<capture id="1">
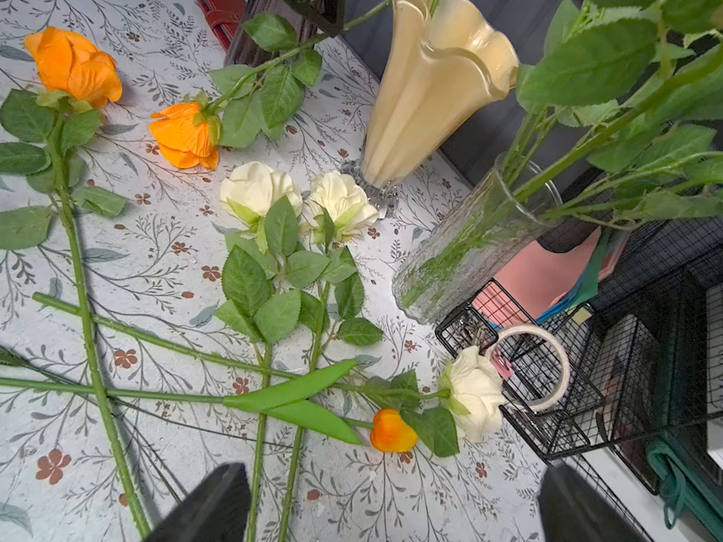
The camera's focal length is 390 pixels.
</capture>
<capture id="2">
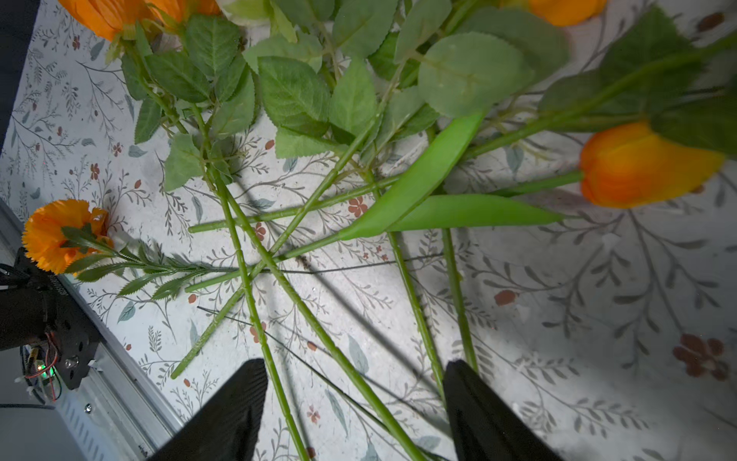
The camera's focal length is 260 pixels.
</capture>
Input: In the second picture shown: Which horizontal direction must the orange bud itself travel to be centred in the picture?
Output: left
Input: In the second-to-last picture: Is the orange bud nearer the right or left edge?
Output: left
